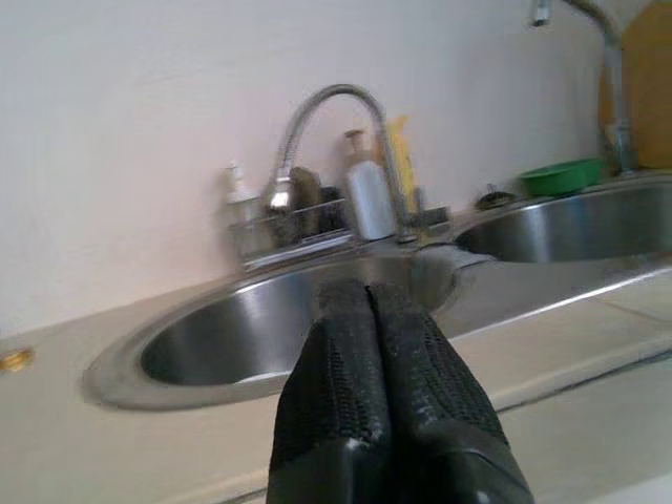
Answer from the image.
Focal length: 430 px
What's the camera's distance to point <385, 214>? Answer in centimeters. Just the number.
Answer:
70.4
Point <7, 407> is how far from the camera? Answer in centimeters. Just the number.
Answer:
36.8
Does point <463, 342> lie beyond 20 centimetres of the camera?
Answer:
Yes.
What's the distance to point <200, 338> from the camera position? Answer in centimeters. Just the number.
Answer:
56.6
Tell me the distance from the camera to point <562, 192>. Answer in centimeters. Just the number.
Answer:
72.2
